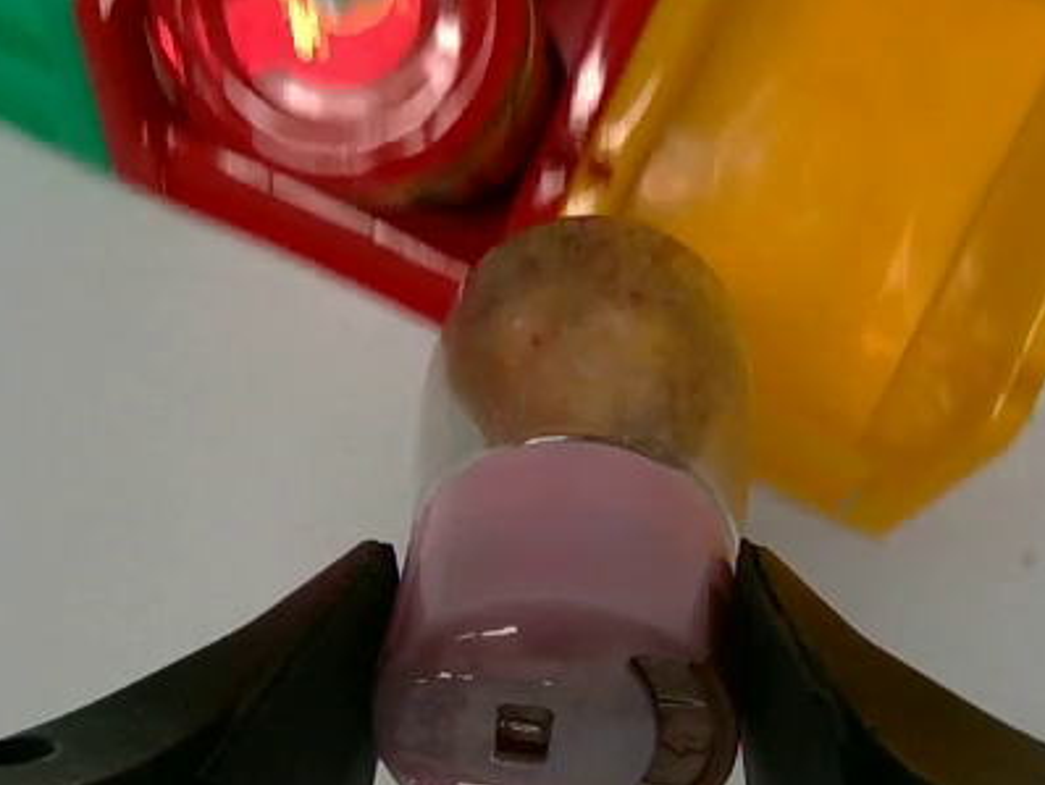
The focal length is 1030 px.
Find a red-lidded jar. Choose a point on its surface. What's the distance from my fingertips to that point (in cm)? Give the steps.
Where the fingertips would meet: at (566, 566), depth ≈ 14.9 cm
Red-lidded jar: at (342, 22), depth ≈ 17.6 cm
Ahead = object depth - fingertip depth = 17.6 - 14.9 = 2.7 cm
Right of the fingertips ≈ -4.0 cm
Down from the fingertips ≈ -9.0 cm
Total distance = √(ahead² + right² + down²) = √(2.7² + (-4.0)² + (-9.0)²) = 10.2 cm
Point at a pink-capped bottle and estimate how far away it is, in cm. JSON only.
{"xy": [552, 710], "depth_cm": 12.3}
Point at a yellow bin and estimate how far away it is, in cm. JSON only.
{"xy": [938, 22], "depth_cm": 29.9}
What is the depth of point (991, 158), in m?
0.305
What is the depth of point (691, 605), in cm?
12.4
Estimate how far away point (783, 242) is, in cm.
31.2
